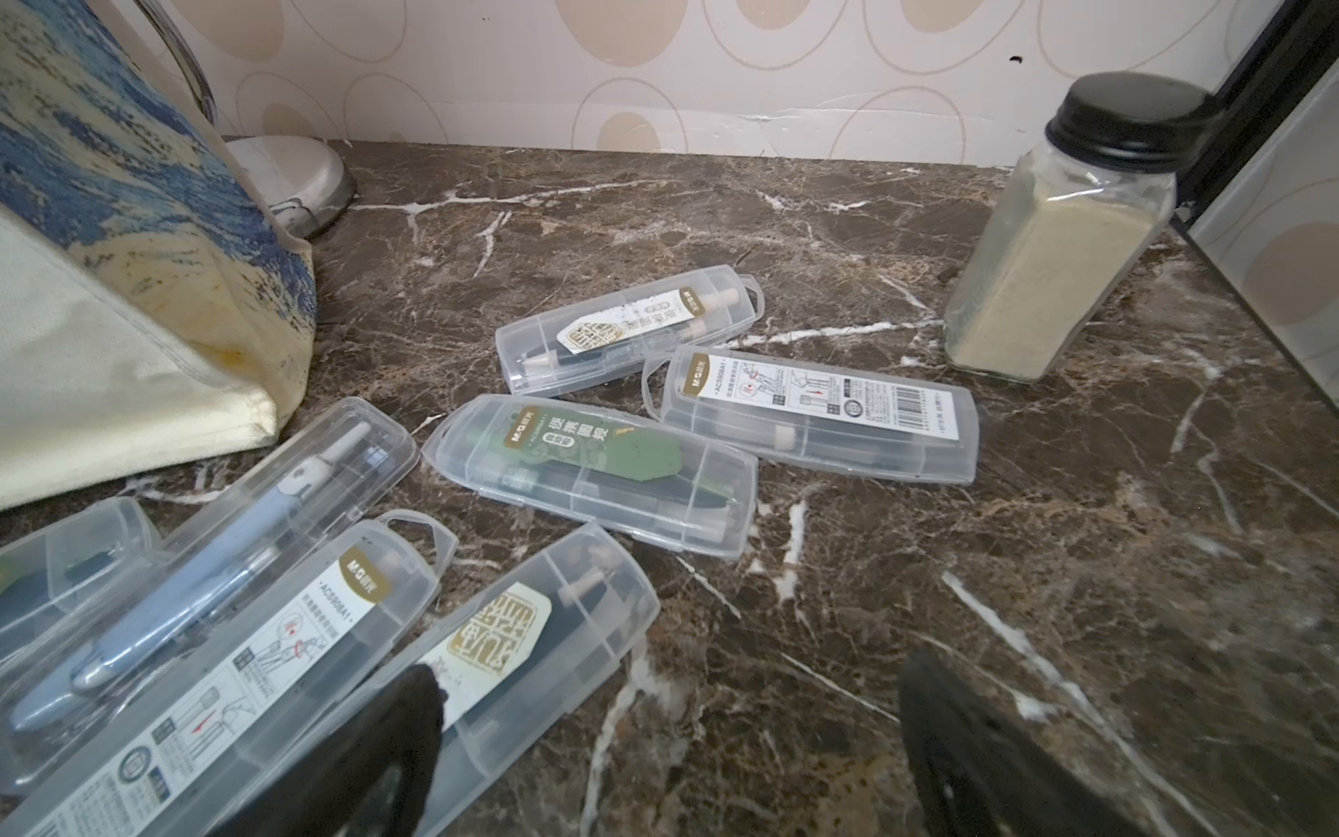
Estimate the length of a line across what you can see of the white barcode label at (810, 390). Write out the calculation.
Actual size: about 10.9 cm
Endpoints: (687, 370), (955, 415)
Size in the image = sqrt((955 - 687)^2 + (415 - 370)^2) = 272 px
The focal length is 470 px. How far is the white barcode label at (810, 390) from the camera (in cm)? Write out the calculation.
Distance = focal length * actual size / size in the image = 470 * 10.9 / 272 = 18.8 cm
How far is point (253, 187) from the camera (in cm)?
23.5
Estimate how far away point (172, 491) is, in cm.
20.5
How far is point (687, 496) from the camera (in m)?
0.174
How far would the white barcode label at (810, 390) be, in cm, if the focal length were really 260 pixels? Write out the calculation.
Distance = focal length * actual size / size in the image = 260 * 10.9 / 272 = 10.4 cm
